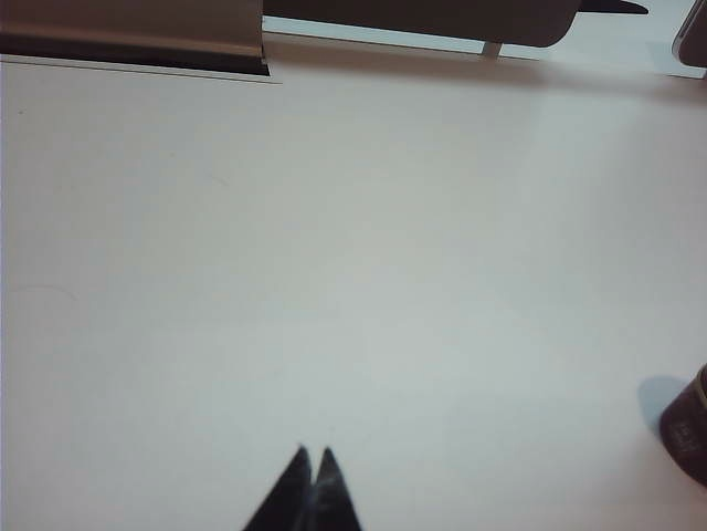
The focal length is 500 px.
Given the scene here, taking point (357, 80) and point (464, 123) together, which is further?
point (357, 80)

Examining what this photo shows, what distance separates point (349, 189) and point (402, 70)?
0.284m

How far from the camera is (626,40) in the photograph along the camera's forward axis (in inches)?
35.50

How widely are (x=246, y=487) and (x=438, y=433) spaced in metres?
0.088

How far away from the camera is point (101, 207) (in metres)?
0.315

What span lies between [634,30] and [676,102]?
0.390 metres

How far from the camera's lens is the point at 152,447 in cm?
20.6

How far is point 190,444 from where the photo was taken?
21.0 centimetres

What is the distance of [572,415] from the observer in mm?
255

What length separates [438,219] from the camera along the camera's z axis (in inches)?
14.54

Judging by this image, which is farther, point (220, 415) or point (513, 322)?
point (513, 322)

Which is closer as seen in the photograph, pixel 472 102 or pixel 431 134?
pixel 431 134

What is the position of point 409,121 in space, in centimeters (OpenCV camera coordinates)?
(4.5, -14.2, 49.1)

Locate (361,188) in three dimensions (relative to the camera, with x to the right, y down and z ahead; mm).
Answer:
(-1, -60, 384)

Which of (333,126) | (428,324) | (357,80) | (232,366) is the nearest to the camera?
(232,366)

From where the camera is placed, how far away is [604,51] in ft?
2.699

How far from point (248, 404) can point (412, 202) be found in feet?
0.685

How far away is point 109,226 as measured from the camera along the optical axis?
0.994 feet

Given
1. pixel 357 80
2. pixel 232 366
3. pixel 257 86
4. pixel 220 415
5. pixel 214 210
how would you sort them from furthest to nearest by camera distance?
pixel 357 80
pixel 257 86
pixel 214 210
pixel 232 366
pixel 220 415

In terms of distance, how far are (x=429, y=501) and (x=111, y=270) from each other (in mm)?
202

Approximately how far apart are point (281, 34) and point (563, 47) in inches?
18.13

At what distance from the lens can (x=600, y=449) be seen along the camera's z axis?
9.53 inches

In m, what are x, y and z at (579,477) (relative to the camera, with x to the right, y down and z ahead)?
(0.098, 0.095, 0.229)
